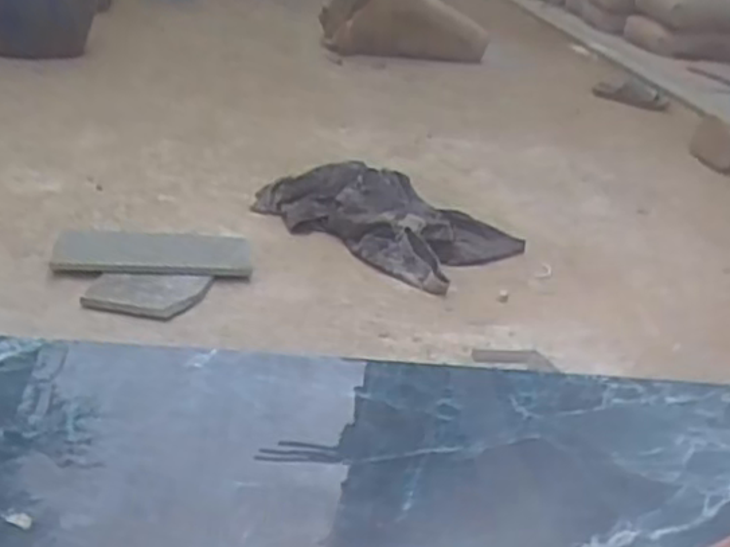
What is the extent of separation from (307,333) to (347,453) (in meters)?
0.453

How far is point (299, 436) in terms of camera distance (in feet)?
2.620

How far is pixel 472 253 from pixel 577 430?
68.6 cm

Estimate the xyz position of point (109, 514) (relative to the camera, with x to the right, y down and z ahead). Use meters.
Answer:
(-0.206, 0.194, 0.671)

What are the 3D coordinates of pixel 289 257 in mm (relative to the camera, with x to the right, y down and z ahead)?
(-130, -28, 1430)

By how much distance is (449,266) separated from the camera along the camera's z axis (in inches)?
57.56

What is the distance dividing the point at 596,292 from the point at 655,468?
26.52 inches

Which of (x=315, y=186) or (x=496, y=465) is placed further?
(x=315, y=186)

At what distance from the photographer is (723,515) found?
777mm

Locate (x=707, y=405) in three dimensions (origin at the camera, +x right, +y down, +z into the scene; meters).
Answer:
(0.388, 0.149, 0.938)

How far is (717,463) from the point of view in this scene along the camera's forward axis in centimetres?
84.8

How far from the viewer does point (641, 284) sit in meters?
1.503

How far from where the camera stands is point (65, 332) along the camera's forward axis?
1.144 m

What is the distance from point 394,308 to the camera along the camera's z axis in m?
1.308

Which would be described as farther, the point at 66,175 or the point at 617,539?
the point at 66,175

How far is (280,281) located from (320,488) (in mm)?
642

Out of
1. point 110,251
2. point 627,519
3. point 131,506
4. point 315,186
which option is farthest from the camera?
point 315,186

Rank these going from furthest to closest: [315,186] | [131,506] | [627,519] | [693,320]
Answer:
[315,186] > [693,320] > [627,519] > [131,506]

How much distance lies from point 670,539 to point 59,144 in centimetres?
140.6

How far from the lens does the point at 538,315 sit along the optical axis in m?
1.350

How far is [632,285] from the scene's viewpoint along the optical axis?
149.9 centimetres

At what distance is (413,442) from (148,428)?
25.4 centimetres
